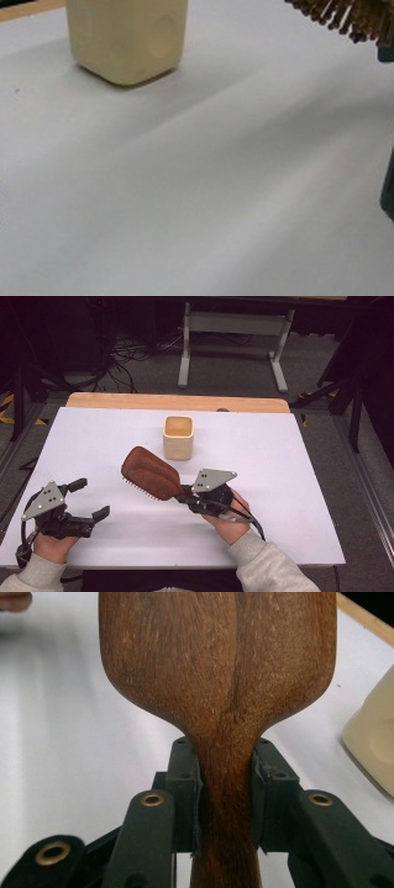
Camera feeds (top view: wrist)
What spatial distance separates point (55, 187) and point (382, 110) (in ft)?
0.89

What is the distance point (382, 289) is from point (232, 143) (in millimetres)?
129

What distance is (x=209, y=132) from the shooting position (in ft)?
0.96

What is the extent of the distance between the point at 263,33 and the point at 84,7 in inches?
9.04

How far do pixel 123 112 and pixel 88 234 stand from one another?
0.12m

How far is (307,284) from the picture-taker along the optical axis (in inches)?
7.80

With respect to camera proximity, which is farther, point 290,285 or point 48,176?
point 48,176

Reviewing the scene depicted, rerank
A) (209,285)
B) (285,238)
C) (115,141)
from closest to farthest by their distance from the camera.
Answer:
(209,285) < (285,238) < (115,141)

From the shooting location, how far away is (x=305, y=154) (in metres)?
0.28

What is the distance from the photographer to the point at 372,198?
255 mm

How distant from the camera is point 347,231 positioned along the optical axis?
230 mm

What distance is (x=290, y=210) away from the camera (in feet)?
0.78

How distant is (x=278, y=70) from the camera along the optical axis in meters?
0.39

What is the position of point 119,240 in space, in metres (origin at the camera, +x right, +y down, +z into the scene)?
(-0.041, 0.048, 0.205)

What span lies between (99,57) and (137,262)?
186 millimetres

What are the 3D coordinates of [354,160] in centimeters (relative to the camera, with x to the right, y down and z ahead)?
(10.9, 0.8, 28.6)

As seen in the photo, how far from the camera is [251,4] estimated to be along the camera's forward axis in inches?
21.46

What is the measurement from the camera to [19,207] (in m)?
0.21

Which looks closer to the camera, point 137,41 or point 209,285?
point 209,285

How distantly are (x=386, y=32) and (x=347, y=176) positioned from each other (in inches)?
4.60

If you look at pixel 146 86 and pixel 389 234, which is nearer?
pixel 389 234

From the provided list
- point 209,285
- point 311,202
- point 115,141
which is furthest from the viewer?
point 115,141

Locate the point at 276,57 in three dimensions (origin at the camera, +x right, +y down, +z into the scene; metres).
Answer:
(0.080, -0.092, 0.412)
